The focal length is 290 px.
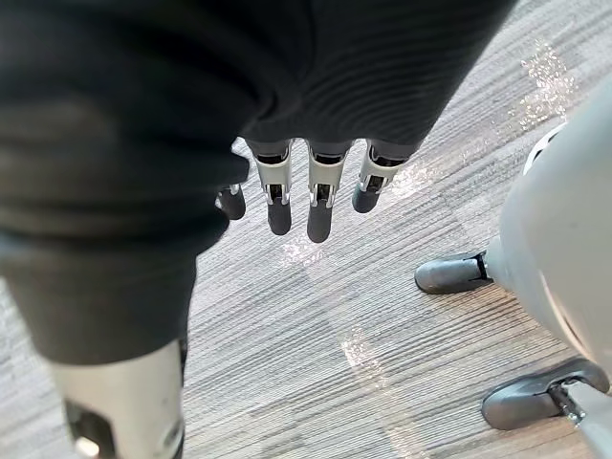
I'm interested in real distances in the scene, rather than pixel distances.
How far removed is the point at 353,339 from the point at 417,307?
0.13m

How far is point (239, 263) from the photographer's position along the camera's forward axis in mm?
640

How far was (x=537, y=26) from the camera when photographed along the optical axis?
0.50m

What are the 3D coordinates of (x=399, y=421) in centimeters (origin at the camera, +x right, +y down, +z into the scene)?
(18.0, 31.9, 50.9)

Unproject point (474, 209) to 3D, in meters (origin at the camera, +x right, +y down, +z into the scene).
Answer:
(0.311, -0.054, 0.504)

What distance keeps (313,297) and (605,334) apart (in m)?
0.46

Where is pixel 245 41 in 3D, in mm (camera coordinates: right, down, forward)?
(-7, -27, 40)

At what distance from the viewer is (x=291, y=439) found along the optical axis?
0.56m

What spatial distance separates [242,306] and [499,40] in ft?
2.35

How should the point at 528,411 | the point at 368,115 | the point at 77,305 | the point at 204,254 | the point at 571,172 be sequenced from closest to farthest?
the point at 77,305 → the point at 368,115 → the point at 571,172 → the point at 528,411 → the point at 204,254

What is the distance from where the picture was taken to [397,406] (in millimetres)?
513

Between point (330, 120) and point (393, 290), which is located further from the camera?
point (393, 290)

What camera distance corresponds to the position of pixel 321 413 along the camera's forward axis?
551 millimetres

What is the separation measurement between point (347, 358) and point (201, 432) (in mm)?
371

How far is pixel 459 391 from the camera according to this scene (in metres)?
0.48

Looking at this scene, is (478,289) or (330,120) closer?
(330,120)

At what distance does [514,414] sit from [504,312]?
0.518ft

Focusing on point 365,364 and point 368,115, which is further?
point 365,364

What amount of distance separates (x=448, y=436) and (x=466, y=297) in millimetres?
235

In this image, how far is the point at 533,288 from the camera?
189mm

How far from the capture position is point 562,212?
15.2 cm

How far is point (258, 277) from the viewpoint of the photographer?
0.62m

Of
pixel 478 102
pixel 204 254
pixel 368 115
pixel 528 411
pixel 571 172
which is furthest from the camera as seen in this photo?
pixel 204 254
